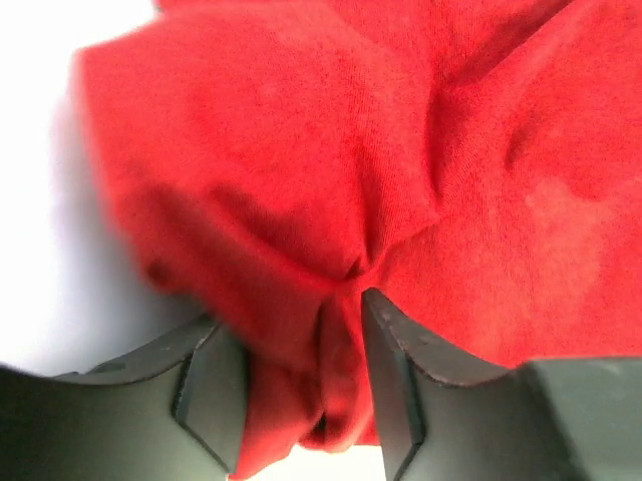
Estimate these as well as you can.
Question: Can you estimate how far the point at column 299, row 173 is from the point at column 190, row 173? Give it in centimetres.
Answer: 3.2

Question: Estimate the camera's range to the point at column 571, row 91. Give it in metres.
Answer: 0.135

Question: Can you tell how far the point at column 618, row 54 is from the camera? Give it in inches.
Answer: 5.3

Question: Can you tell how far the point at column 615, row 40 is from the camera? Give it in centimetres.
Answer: 13.2

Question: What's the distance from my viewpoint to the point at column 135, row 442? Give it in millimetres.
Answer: 73

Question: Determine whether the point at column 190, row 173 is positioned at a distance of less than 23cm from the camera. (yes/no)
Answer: Yes

